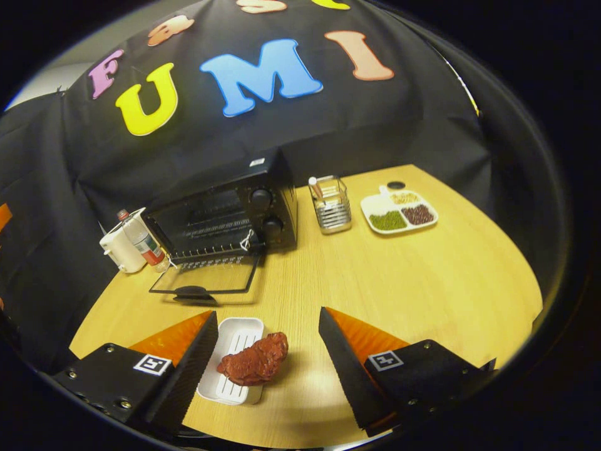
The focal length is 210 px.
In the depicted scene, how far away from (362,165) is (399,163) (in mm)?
154

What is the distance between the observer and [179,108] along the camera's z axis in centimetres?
49.2

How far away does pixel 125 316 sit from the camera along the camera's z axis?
32.7cm

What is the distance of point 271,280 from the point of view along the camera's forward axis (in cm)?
35.3

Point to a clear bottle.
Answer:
(143, 241)

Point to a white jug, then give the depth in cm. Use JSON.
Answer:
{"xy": [120, 250], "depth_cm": 43.8}

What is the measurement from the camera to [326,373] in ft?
0.580

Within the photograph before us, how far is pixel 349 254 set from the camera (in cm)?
35.5

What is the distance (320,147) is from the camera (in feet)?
2.019

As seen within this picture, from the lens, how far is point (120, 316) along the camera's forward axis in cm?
32.5

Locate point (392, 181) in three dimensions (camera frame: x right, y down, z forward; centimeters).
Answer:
(28.5, -14.7, 55.2)

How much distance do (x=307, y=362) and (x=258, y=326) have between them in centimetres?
9.2

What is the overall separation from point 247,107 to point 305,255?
548mm

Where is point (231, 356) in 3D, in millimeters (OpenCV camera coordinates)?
(-71, 173, 176)

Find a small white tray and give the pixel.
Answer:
(226, 392)

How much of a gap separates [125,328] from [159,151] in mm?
700

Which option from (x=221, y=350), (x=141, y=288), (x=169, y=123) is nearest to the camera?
(x=221, y=350)

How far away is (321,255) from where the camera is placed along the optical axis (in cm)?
37.6

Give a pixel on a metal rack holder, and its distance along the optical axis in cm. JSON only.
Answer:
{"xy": [330, 205], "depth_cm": 43.6}

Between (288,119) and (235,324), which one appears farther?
(288,119)

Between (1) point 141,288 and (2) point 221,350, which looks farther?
(1) point 141,288

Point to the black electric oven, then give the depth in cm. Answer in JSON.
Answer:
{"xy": [231, 216], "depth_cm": 50.8}
